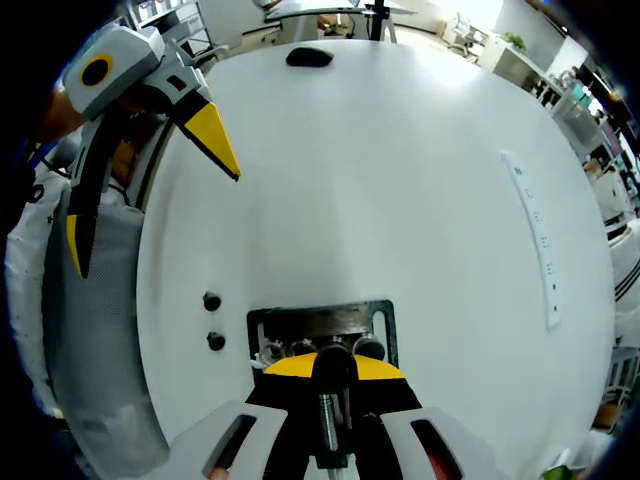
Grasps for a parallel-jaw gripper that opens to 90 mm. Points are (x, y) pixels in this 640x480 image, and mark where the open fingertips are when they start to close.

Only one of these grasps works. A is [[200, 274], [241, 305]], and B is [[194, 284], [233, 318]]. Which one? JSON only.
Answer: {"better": "B", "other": "slips"}

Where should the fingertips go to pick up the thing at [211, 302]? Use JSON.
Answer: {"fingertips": [[212, 321], [213, 281]]}

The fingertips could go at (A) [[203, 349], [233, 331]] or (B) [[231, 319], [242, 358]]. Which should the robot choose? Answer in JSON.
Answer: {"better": "A", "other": "misses"}

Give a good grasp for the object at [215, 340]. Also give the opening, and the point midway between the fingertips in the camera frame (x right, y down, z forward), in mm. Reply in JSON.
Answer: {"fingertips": [[212, 322], [224, 359]], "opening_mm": 40, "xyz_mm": [-112, 85, 180]}

